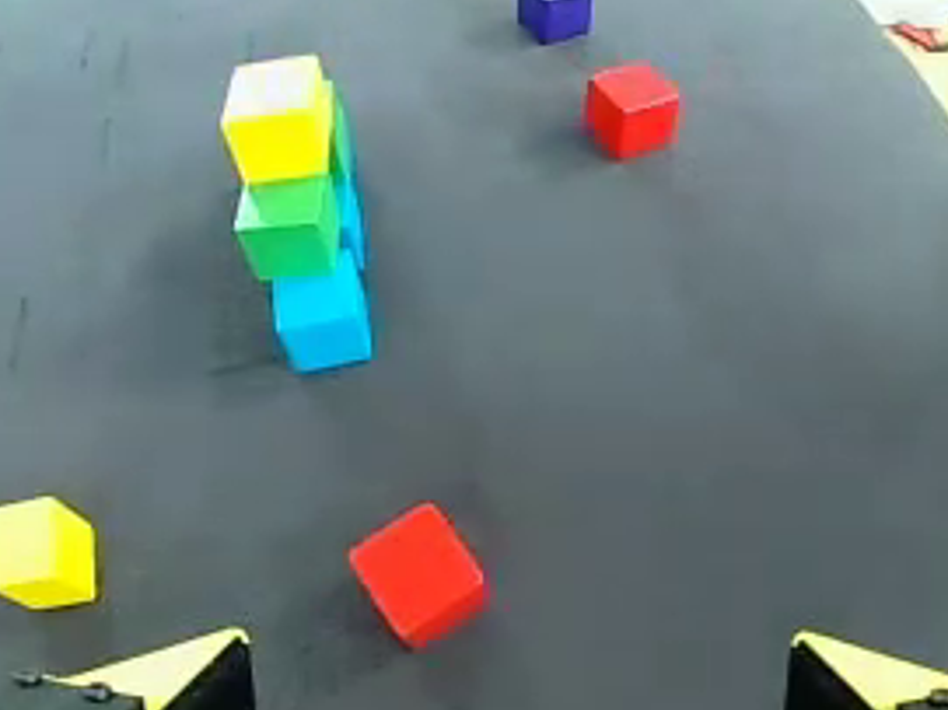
### which is nearer, the blue cube near (x=323, y=327) or the red cube near (x=418, y=568)
The red cube, I think.

### Measured side to side, is the blue cube near (x=323, y=327) larger than 6.6 cm? True or false?
false

### Checking: how far is the yellow cube near (x=36, y=536) from my camera right now in cm?
Maybe 20.5 cm.

